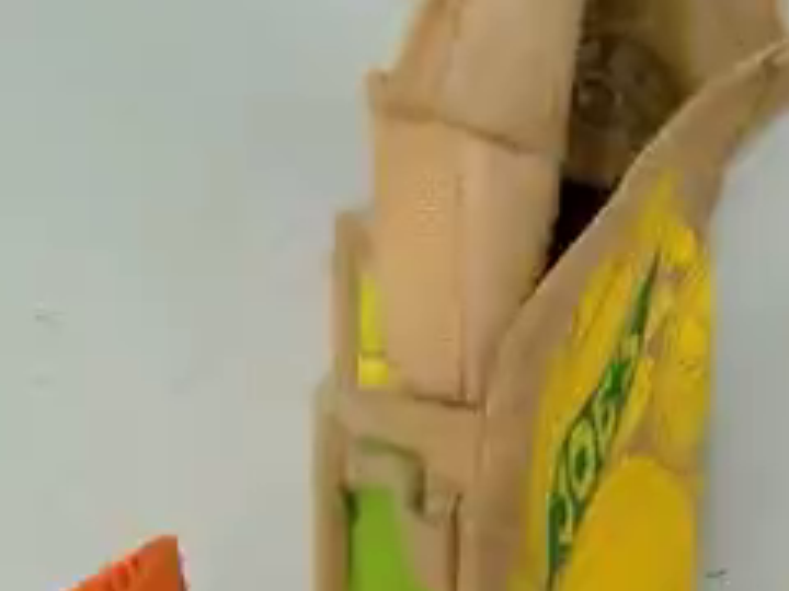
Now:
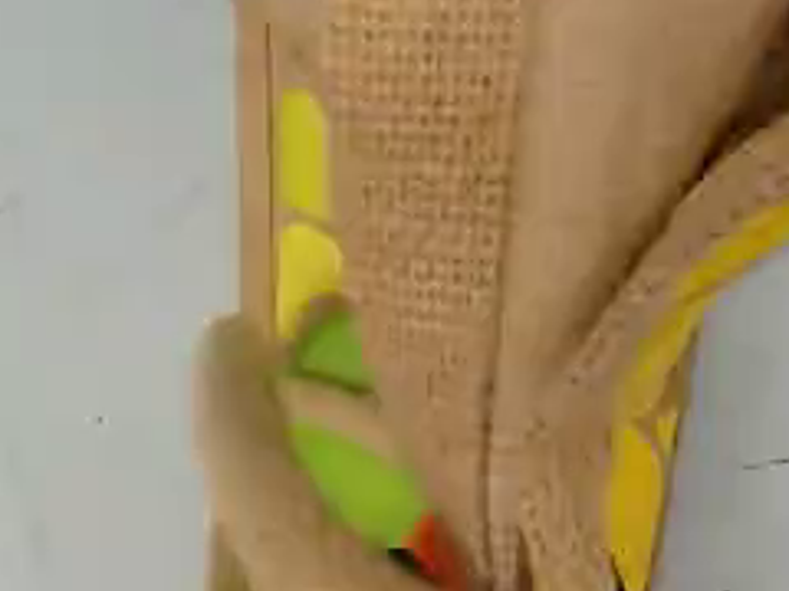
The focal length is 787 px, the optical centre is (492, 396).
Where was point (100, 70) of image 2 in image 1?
[141, 277]
